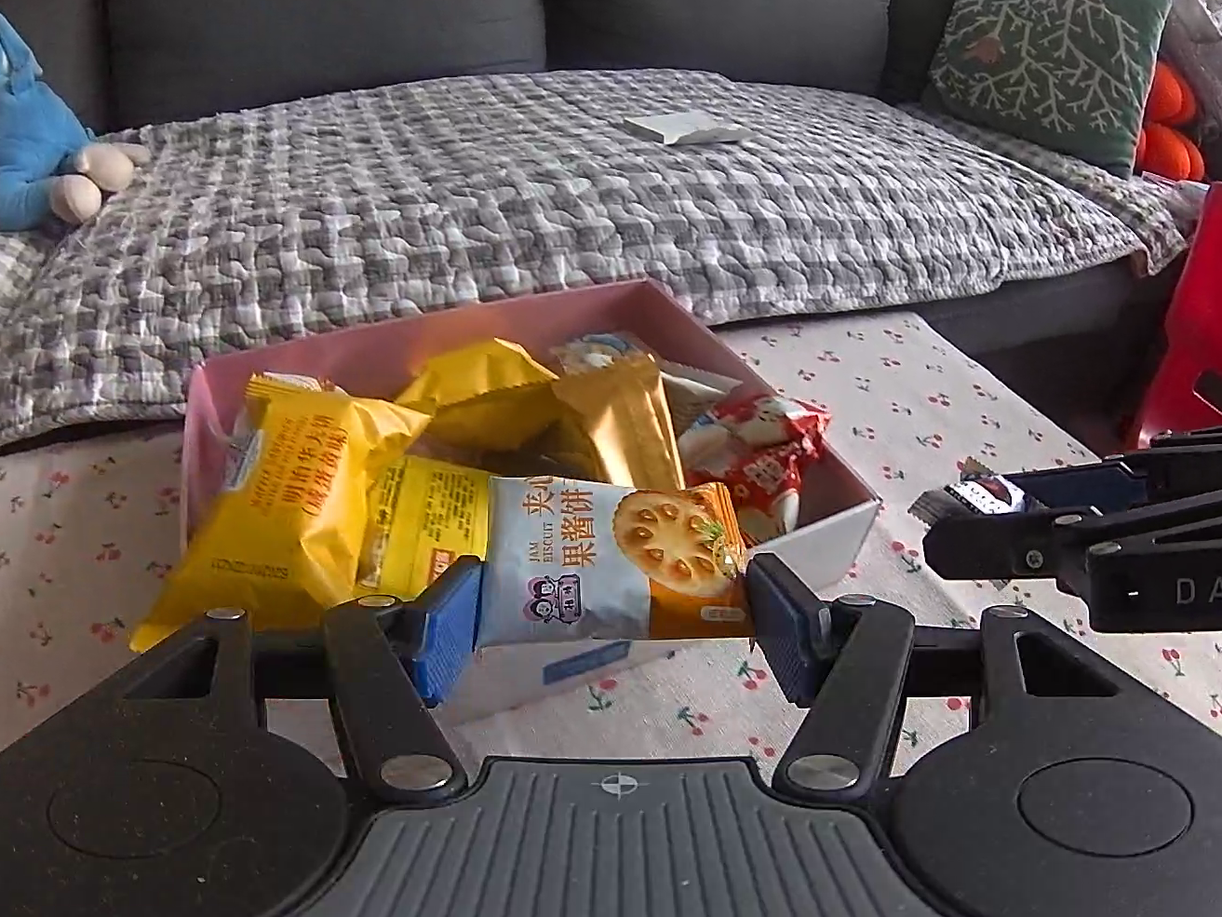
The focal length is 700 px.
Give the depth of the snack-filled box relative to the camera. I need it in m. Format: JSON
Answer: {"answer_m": 0.342}
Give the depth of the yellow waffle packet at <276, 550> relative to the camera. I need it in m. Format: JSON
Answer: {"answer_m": 0.170}
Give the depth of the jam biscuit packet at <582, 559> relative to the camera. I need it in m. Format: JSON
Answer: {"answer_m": 0.144}
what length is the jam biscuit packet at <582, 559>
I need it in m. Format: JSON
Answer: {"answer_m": 0.056}
